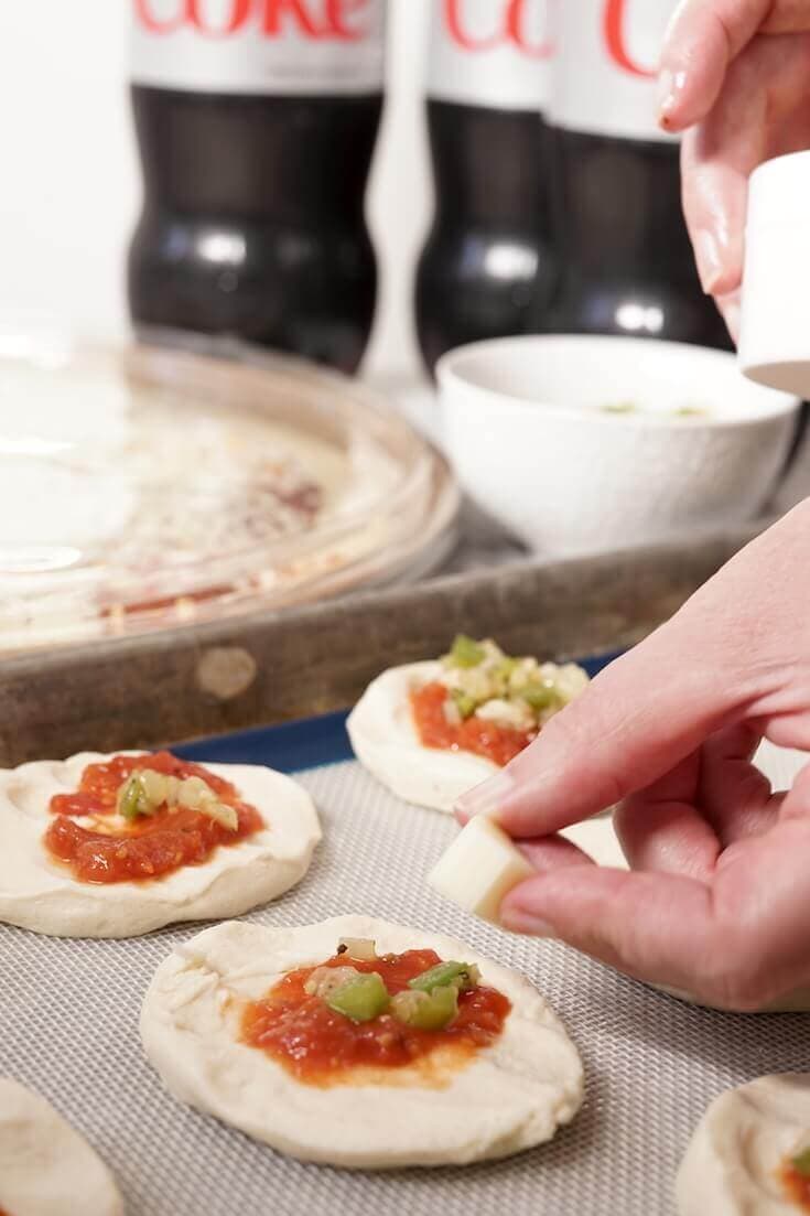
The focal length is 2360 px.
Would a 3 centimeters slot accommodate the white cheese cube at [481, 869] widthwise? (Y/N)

Y

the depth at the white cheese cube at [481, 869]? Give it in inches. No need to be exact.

about 20 inches

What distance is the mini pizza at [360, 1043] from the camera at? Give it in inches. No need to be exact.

about 21 inches

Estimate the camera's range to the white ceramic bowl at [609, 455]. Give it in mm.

about 776 millimeters

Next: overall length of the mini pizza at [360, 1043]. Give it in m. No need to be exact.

about 0.10 meters

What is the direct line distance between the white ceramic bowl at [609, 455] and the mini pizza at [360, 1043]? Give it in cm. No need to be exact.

about 30 centimeters

